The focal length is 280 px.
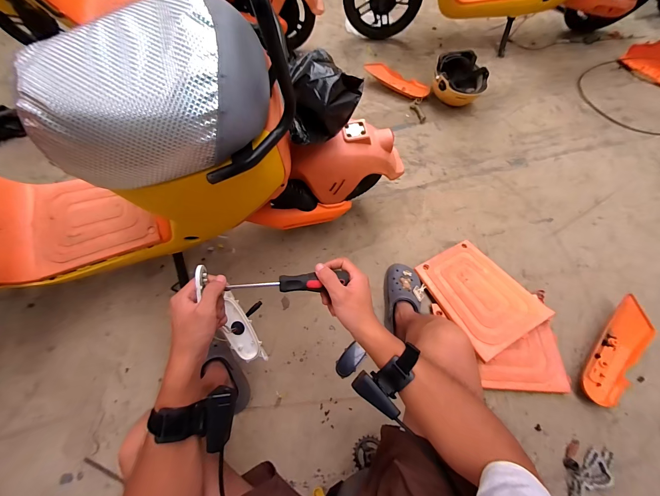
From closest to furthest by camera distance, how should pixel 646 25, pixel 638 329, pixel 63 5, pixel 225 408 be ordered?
pixel 225 408 < pixel 638 329 < pixel 63 5 < pixel 646 25

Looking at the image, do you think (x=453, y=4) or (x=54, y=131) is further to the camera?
(x=453, y=4)

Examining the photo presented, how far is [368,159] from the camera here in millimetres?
712

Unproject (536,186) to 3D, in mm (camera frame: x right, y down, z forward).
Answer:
(801, -240, 1095)

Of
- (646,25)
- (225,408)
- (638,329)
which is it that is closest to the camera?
(225,408)

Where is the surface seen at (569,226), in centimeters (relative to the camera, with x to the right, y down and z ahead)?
(85.9, -7.7, 101.0)

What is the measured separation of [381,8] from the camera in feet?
4.49

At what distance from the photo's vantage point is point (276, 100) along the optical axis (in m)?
0.48

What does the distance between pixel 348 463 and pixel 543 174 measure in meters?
1.23

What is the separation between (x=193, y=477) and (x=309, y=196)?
600mm

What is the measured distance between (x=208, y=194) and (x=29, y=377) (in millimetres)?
859

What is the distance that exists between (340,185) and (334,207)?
0.09 meters

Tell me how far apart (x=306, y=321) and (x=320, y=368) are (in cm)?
14.4

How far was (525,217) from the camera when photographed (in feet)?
3.40

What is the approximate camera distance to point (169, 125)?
384 millimetres

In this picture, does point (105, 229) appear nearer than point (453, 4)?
Yes

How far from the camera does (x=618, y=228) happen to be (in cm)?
100.1

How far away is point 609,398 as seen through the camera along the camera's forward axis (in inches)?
30.09

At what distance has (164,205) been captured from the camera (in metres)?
0.63

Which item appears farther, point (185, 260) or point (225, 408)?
point (185, 260)

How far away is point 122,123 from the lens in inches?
14.91

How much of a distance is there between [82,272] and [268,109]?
2.425 ft

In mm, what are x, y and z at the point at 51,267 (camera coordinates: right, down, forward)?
(-754, 52, 763)
